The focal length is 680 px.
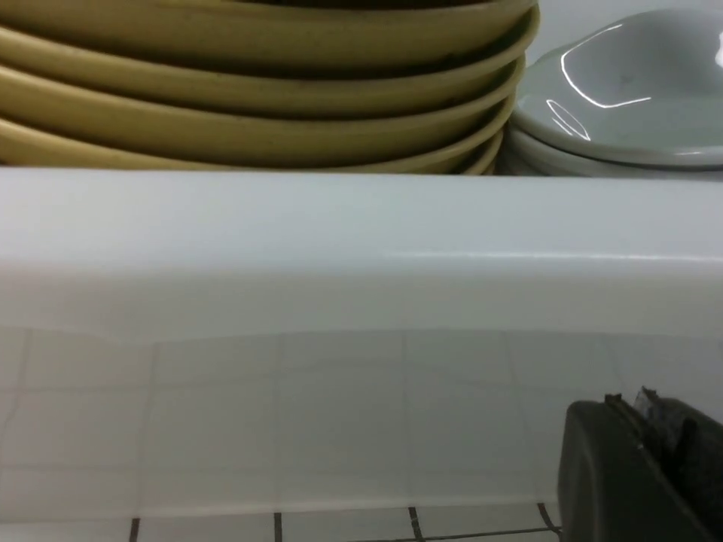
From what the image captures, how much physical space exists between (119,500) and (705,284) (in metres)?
0.191

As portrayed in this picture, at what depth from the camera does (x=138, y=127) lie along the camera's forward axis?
0.198 meters

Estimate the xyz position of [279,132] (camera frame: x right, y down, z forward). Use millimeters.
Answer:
(-24, -41, 202)

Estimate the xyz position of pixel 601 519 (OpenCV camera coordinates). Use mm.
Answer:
(30, 31, 84)

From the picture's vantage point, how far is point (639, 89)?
315mm

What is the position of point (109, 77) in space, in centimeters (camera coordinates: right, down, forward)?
(-7.0, -5.4, 19.3)

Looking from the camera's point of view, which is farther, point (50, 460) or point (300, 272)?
point (50, 460)

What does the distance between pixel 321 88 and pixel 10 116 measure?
90 millimetres

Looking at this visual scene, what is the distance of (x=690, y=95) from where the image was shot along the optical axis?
0.307m

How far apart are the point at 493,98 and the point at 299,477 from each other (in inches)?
5.54

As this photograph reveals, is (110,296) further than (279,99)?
No

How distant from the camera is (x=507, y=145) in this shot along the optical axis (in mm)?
260

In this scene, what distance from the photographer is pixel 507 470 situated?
0.226 metres

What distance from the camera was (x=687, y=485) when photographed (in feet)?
0.304

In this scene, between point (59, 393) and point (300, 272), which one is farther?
point (59, 393)

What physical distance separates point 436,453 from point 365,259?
10.5cm

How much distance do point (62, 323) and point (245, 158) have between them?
87 millimetres

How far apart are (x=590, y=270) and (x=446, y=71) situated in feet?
0.310

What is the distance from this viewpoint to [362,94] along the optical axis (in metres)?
0.199

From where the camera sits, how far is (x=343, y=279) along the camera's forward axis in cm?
13.5

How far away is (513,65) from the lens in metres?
0.233
